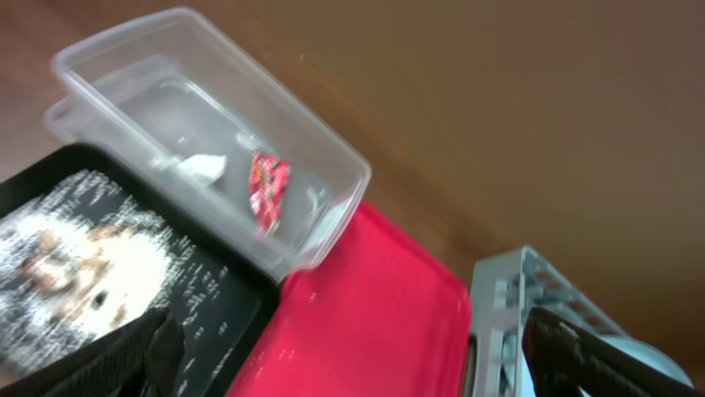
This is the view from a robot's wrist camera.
the red wrapper forward offset from the gripper tips along the tool axis ... 40 centimetres
the black tray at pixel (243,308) forward offset from the gripper tips along the tool axis ... 24 centimetres
the black tray lateral side vs the fingertips ... Left
sideways offset of the red wrapper from fingertips ... Left 12 centimetres
